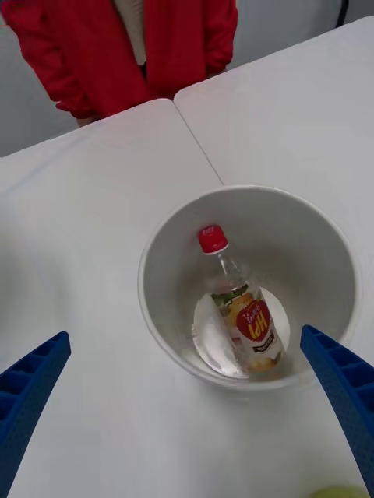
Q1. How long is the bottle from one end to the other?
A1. Based on the photo, the length of the bottle is estimated at 20.5 cm.

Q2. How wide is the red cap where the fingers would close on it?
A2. The estimated width of the red cap is 3.1 cm.

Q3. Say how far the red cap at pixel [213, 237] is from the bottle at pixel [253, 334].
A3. distance from the red cap at pixel [213, 237] to the bottle at pixel [253, 334] is roughly 13.0 cm

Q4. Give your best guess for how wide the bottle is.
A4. Side to side, the width of the bottle is about 5.8 cm.

